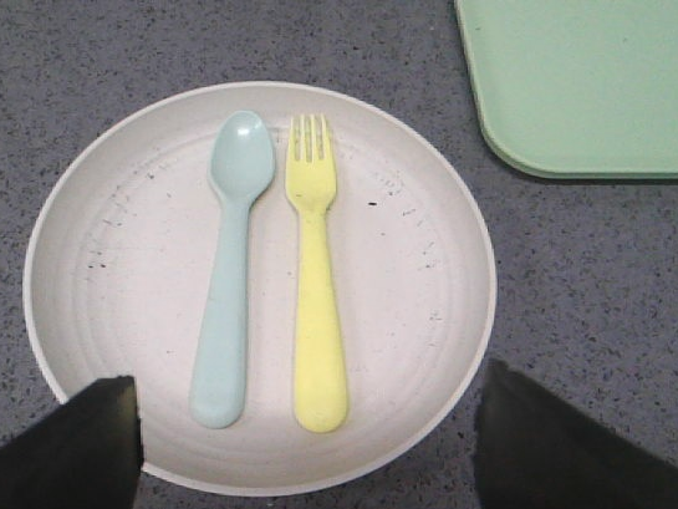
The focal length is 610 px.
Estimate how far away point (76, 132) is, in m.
0.320
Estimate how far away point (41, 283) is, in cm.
25.4
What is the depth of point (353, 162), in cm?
31.3
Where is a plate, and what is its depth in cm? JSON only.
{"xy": [107, 261], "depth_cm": 28.0}
